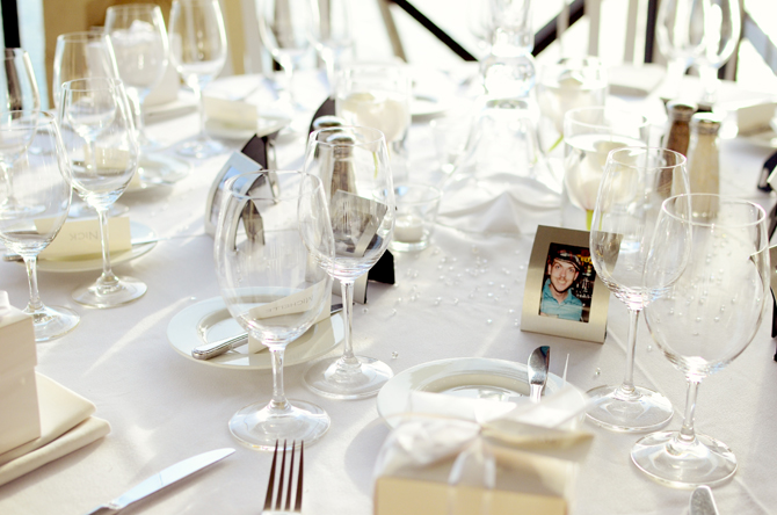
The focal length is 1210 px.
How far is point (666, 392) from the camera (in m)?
0.919
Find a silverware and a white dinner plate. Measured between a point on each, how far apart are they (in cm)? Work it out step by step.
Silverware: pixel (232, 342), depth ≈ 93.3 cm
White dinner plate: pixel (458, 383), depth ≈ 88.8 cm
Offset across the image ≈ 17.4 cm
Depth offset = 93.3 − 88.8 = 4.5 cm
Straight-line distance = √(offset across the image² + depth offset²) = √(17.4² + 4.5²) = 18.0 cm
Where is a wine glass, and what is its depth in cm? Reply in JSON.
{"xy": [626, 266], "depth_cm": 87.2}
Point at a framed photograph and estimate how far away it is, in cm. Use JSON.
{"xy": [564, 288], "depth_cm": 99.3}
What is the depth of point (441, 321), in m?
1.022
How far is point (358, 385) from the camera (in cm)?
91.2
